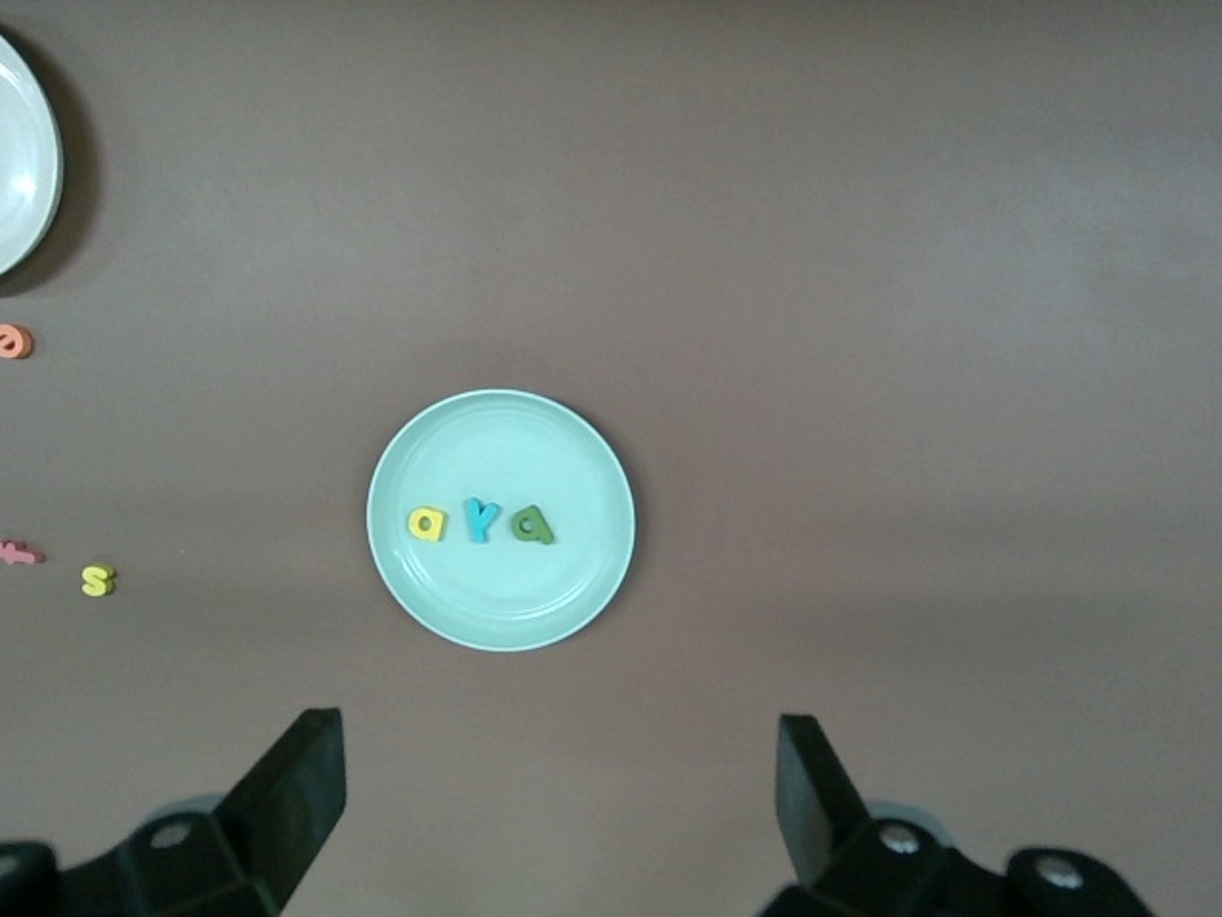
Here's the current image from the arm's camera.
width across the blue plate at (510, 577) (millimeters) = 198
